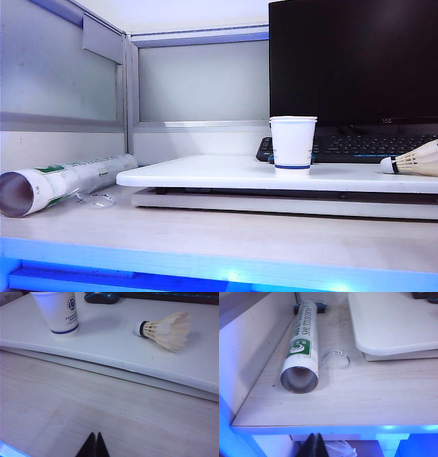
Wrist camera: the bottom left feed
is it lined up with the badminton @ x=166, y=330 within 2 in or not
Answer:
no
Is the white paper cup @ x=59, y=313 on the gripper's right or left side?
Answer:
left
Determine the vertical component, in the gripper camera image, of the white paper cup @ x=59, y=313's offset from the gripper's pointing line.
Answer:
1.2 in up
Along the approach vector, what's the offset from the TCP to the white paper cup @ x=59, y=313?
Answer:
8.4 in
